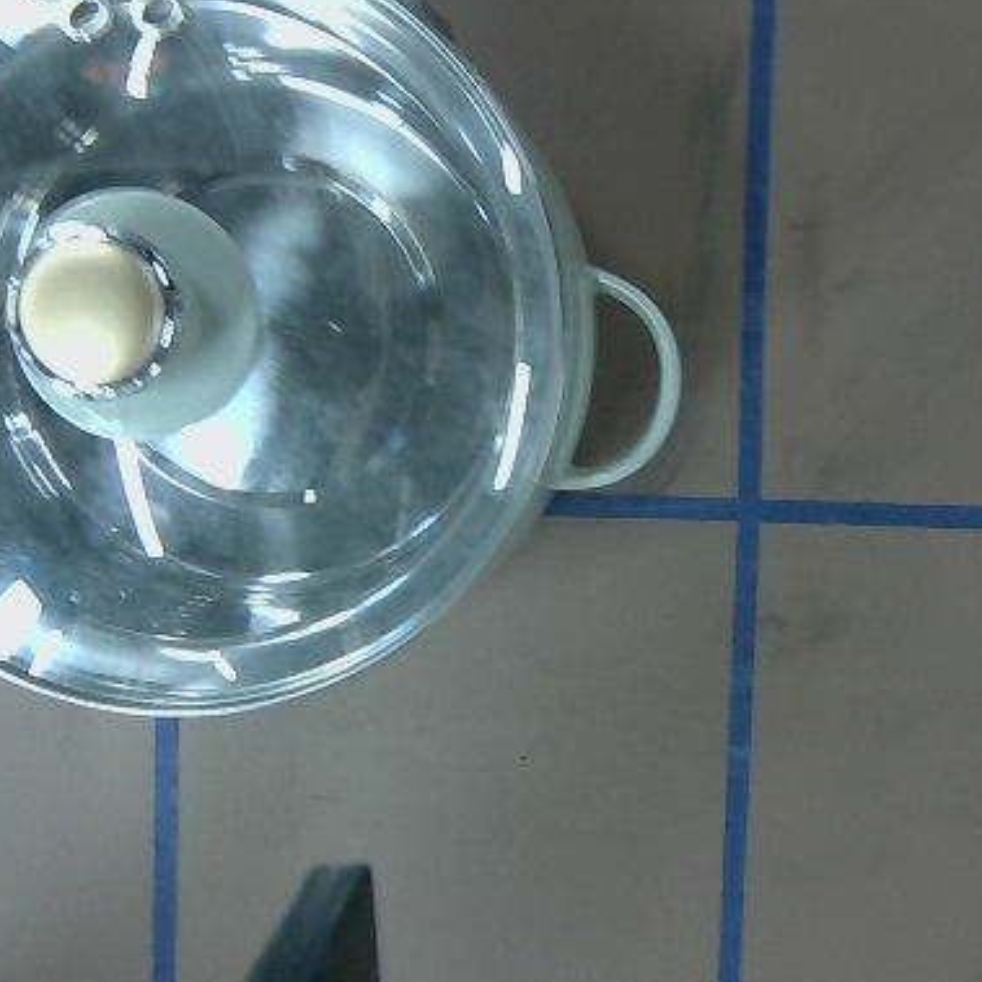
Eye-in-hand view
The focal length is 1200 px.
(1) How far ahead of the fingertips, in the direction they point, is the lid (centimeters)?
Solution: about 17.7 centimetres
(2) If the end effector should aim straight at the lid, what in-plane move is needed (centimeters)?
Solution: 13.7 centimetres left, then 6.0 centimetres up
